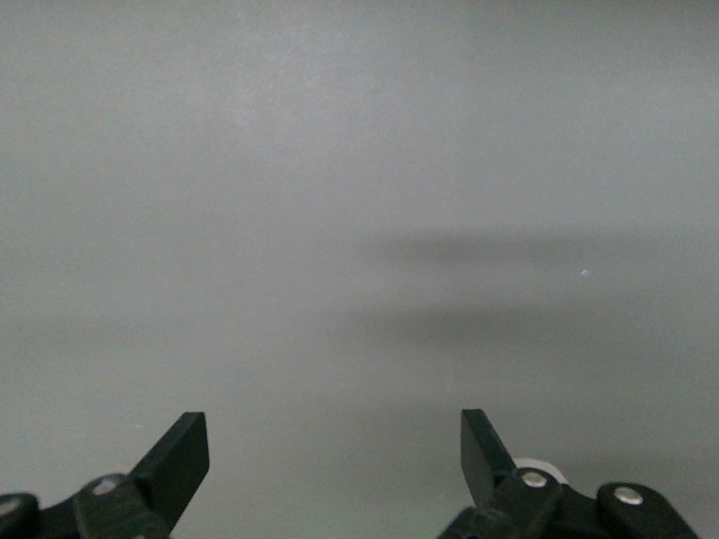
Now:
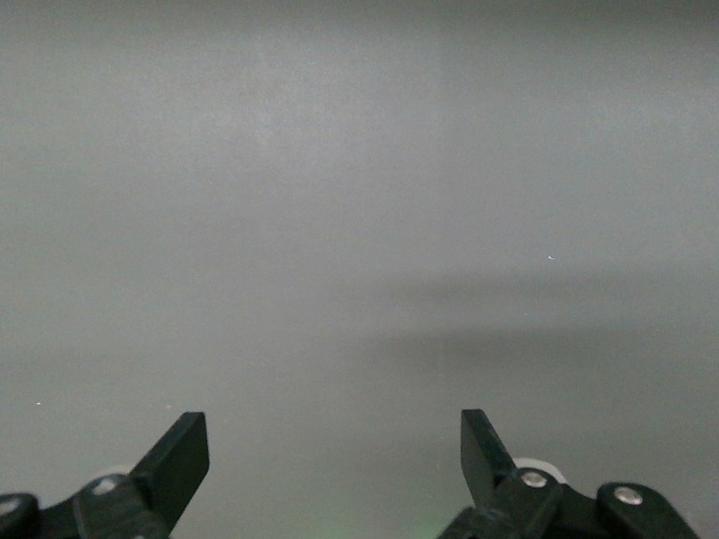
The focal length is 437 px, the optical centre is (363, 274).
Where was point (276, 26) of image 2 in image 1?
out of view
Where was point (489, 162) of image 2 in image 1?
[518, 156]
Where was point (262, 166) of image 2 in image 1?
[242, 155]
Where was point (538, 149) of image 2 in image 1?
[579, 143]
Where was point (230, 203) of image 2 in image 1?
[205, 198]
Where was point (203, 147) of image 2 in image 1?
[171, 129]
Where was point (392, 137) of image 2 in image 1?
[402, 123]
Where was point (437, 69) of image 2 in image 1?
[460, 38]
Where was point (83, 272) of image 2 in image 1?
[32, 274]
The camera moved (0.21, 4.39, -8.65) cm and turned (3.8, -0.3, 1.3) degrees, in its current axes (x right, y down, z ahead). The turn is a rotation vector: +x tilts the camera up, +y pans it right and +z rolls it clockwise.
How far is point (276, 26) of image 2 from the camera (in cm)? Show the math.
Same point in image 1: out of view, so can't triangulate
Estimated depth ≈ 49.9 cm
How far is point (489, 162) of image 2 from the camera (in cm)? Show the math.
Same point in image 1: (518, 156)
Lens distortion: small
With the camera's turn undone = (518, 156) rotated by (-3.8, 0.3, -1.3) degrees = (516, 183)
Shift in x = 516 - 489 = 27 px
Pixels from centre = 516 - 363 = 153 px
Depth = (focal length × move right - pixels from centre × move ahead) / shift = (437 × 0.21 - 153 × (-8.65)) / 27 = (91.77 - (-1323.45)) / 27 = 1415.22 / 27 = 52.4 cm
